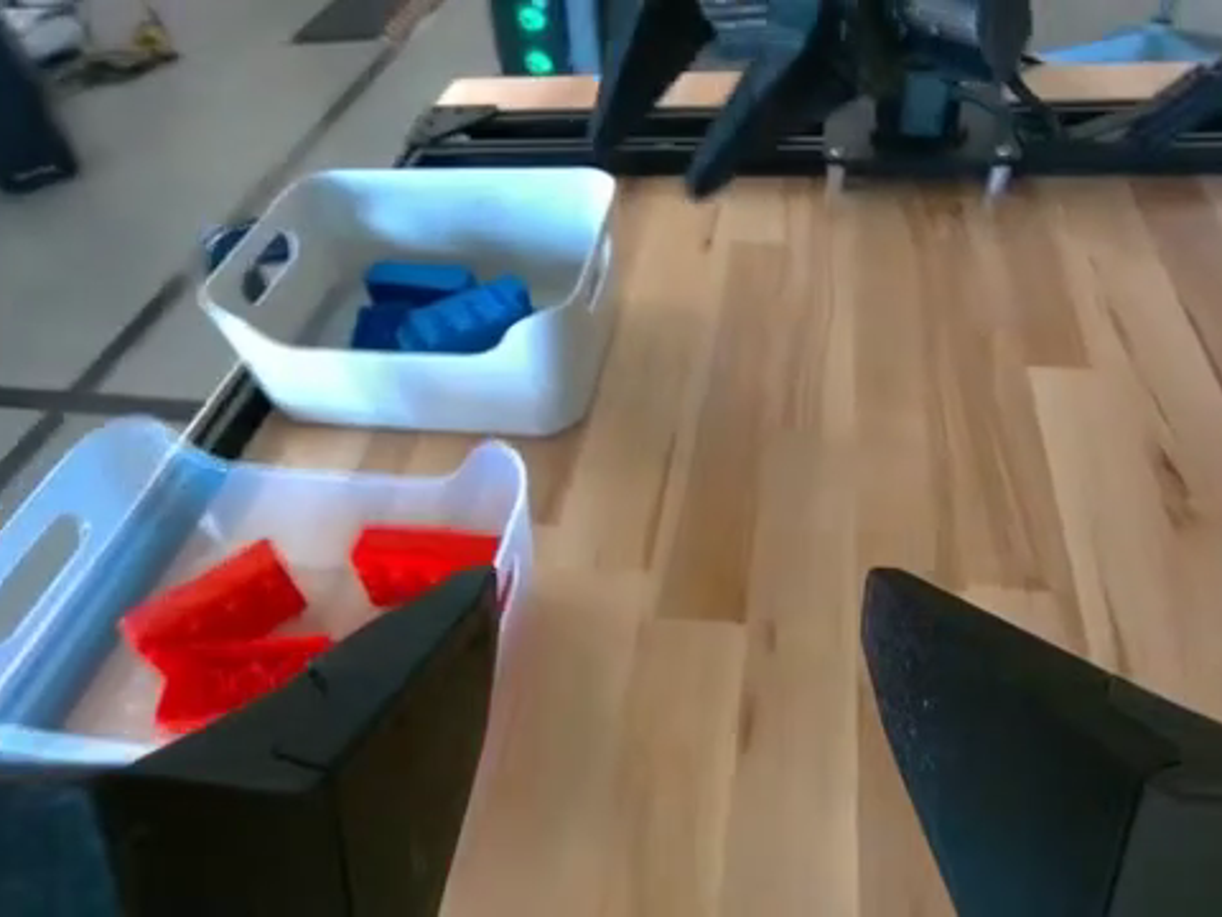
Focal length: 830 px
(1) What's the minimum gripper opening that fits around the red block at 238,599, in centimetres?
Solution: 2.9cm.
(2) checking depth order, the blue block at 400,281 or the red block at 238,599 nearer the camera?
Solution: The red block.
